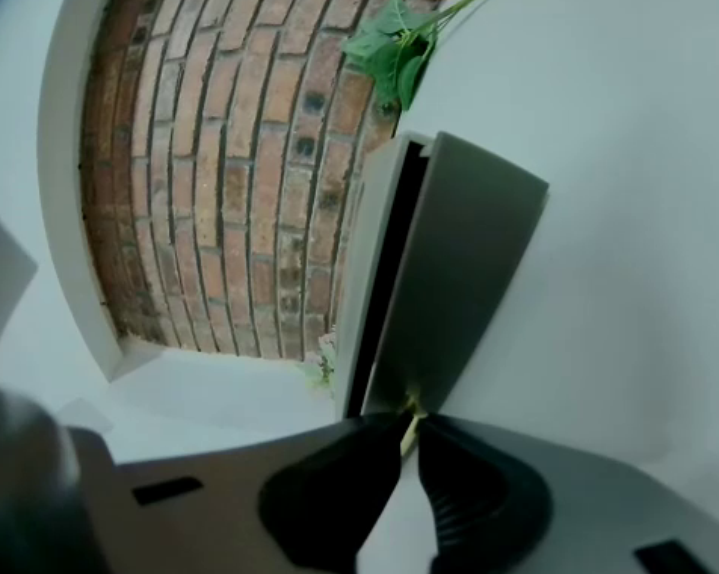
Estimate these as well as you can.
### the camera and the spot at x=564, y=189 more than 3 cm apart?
yes

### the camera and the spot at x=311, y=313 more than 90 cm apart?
no

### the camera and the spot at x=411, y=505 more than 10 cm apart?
yes

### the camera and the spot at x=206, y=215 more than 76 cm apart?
no

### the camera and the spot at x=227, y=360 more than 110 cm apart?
no

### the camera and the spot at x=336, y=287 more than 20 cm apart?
yes

